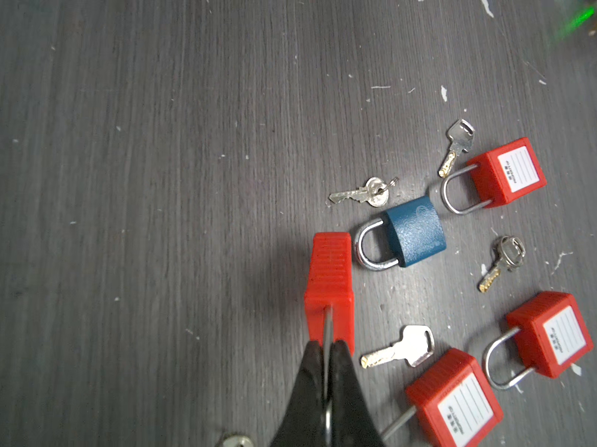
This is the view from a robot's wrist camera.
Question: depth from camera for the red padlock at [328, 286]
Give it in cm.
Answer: 10.6 cm

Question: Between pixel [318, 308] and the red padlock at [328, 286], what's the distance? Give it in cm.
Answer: 0.9 cm

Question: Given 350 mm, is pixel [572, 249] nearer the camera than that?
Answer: Yes

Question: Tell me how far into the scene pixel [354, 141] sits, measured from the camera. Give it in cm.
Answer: 17.5 cm

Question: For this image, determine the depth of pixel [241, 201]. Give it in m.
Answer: 0.159 m

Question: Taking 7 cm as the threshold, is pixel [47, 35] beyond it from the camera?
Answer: Yes

